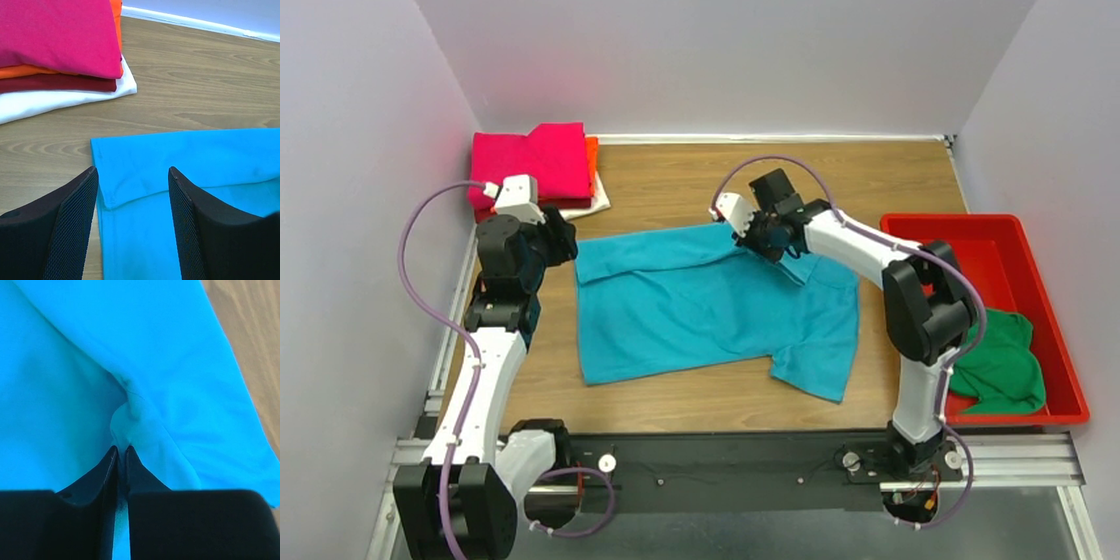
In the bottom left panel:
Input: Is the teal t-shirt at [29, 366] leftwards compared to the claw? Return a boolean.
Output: true
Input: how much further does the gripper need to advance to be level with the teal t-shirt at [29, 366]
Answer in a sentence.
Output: In the gripper's forward direction, the gap from the tips to the teal t-shirt at [29, 366] measures 48 millimeters.
